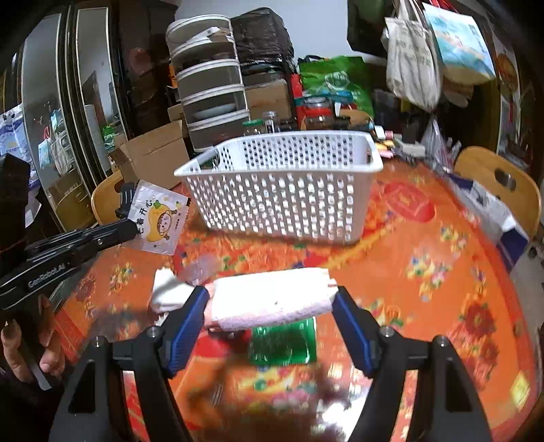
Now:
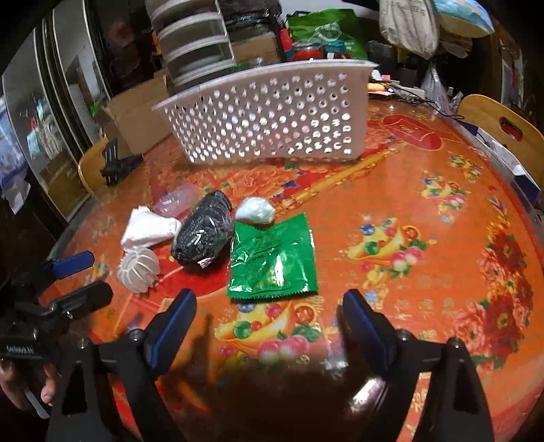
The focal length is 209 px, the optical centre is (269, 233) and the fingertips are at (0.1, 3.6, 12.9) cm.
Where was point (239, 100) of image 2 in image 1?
[258, 188]
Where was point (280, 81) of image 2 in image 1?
[295, 177]
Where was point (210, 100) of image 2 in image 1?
[232, 181]
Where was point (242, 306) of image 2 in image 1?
[260, 368]
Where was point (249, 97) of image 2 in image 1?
[267, 186]
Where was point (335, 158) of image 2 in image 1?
[337, 241]
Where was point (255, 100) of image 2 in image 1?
[272, 189]
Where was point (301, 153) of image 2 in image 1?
[308, 236]
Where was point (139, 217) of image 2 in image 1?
[164, 280]
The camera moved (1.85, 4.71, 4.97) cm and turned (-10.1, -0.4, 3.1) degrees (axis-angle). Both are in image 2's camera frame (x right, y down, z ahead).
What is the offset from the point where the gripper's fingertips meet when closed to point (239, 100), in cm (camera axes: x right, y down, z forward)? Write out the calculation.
In image 1: (258, 188)
Lens distortion: too large to triangulate
Depth ≈ 19.9 cm
Right of the camera ≈ -3.3 cm
Down from the camera ≈ -14.9 cm
Offset = (right, down, depth) − fingertips = (-3.3, -14.9, 19.9) − (0.1, 3.6, 12.9) = (-3.4, -18.5, 7.0) cm
Between the fingers? no
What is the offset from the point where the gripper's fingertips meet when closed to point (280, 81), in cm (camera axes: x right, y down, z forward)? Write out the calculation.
In image 1: (295, 177)
Lens distortion: too large to triangulate
Depth ≈ 17.1 cm
Right of the camera ≈ 1.1 cm
Down from the camera ≈ -15.5 cm
Offset = (right, down, depth) − fingertips = (1.1, -15.5, 17.1) − (0.1, 3.6, 12.9) = (1.0, -19.1, 4.2) cm
Between the fingers? no
